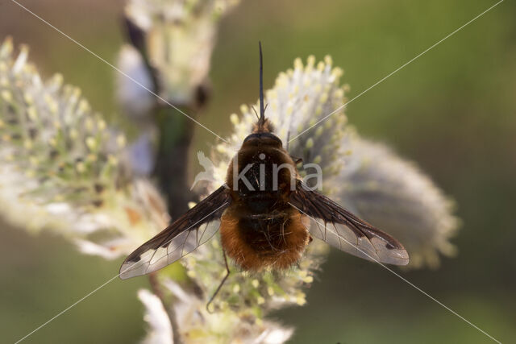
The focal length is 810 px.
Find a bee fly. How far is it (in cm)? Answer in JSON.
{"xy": [263, 216], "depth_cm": 6.8}
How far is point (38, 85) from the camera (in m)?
0.08
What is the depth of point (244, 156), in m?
0.07
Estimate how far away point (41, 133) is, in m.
0.08
